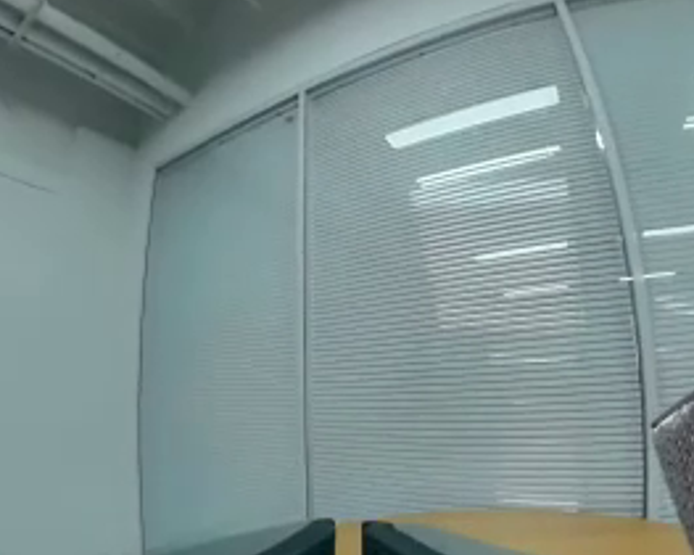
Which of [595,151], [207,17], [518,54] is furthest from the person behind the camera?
[207,17]

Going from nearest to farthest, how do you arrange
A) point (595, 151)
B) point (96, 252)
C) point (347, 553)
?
point (347, 553), point (595, 151), point (96, 252)

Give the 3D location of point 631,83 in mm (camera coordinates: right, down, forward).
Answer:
(877, -628, 1048)

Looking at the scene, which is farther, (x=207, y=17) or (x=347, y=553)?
(x=207, y=17)

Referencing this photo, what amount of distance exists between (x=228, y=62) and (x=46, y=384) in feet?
6.557

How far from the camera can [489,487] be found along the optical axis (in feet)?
3.244

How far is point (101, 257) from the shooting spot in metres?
2.046

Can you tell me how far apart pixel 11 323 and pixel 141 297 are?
0.696 m

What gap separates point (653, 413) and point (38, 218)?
105.46 inches

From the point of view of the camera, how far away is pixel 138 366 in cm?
199.6

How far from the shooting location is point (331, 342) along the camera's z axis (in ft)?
4.528

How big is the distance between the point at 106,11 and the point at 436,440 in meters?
3.017

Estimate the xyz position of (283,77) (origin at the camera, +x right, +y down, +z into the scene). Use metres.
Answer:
(-0.302, -0.972, 1.850)

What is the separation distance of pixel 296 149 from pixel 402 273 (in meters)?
0.785

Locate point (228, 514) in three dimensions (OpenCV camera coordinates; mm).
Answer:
(-499, 973, 1431)

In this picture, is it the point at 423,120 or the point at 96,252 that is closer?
the point at 423,120

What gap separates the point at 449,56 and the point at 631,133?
0.715m

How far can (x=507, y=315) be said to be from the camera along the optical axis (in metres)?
1.097

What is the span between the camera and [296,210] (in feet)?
5.299

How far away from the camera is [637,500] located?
787 mm

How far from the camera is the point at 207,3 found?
2377 millimetres

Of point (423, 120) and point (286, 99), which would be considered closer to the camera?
point (423, 120)

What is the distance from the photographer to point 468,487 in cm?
101.7
